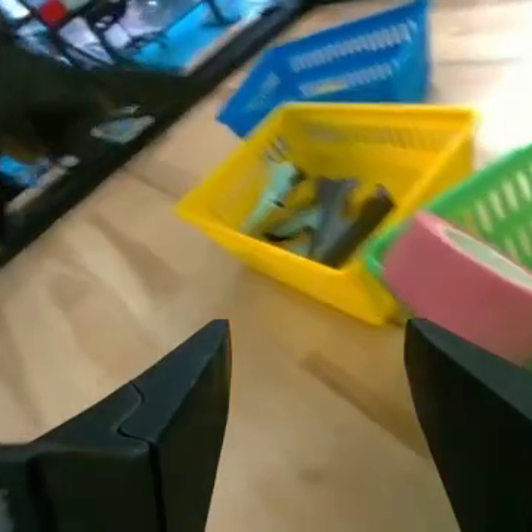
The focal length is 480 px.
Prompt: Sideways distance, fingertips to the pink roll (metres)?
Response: Right: 0.048m

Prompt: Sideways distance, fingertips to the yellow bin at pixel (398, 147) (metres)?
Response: Right: 0.055m

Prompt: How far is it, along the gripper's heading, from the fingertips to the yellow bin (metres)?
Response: 0.187m

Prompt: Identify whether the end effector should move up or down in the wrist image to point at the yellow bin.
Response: Up

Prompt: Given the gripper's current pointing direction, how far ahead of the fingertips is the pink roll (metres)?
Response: 0.046m

